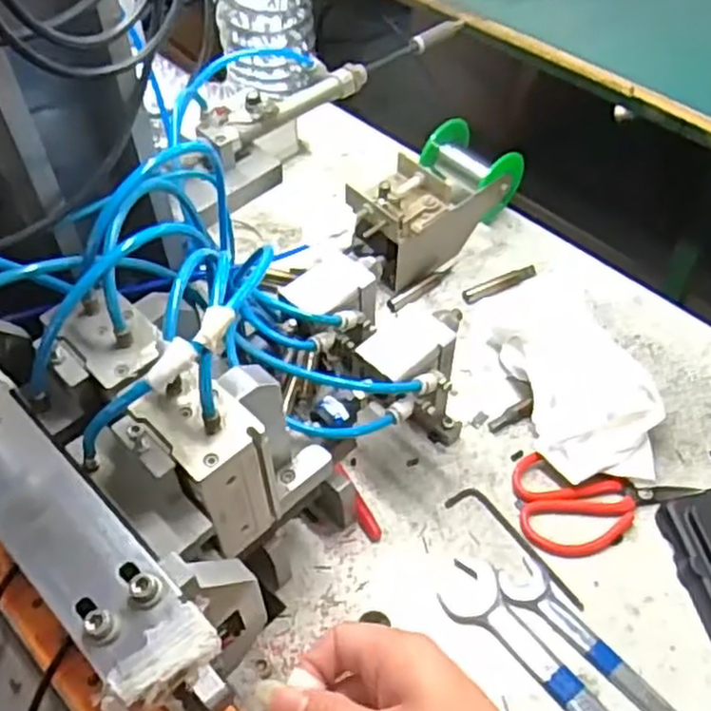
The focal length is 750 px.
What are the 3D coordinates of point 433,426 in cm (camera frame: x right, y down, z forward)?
(6.0, 5.4, 57.0)

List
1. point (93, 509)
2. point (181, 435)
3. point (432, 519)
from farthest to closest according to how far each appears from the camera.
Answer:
point (432, 519) → point (181, 435) → point (93, 509)

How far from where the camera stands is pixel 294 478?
453 mm

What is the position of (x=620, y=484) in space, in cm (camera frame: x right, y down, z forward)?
(19.1, 9.3, 53.9)

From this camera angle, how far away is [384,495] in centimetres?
55.0

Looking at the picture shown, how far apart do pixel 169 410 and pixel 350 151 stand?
0.494m

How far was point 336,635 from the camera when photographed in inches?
13.57

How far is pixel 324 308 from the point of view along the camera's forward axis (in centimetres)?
52.7

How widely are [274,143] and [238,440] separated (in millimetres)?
476

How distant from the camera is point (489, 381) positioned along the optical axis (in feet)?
1.981

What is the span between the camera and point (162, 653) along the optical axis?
0.909 feet

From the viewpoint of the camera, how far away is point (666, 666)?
1.536 ft

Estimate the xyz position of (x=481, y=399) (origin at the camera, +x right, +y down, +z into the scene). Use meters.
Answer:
(0.100, 0.035, 0.595)

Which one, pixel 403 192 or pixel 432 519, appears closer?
pixel 432 519

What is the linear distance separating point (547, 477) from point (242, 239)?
0.358 m

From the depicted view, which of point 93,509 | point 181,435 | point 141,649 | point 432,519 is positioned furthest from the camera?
point 432,519

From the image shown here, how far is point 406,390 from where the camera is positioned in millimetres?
488

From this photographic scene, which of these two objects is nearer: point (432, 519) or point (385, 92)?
point (432, 519)

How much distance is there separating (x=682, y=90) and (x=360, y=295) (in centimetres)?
35.9

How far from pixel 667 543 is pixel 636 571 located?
0.031 meters

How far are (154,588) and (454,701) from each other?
0.413ft

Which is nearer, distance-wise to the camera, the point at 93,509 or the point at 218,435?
the point at 93,509

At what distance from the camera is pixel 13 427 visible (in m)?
0.340
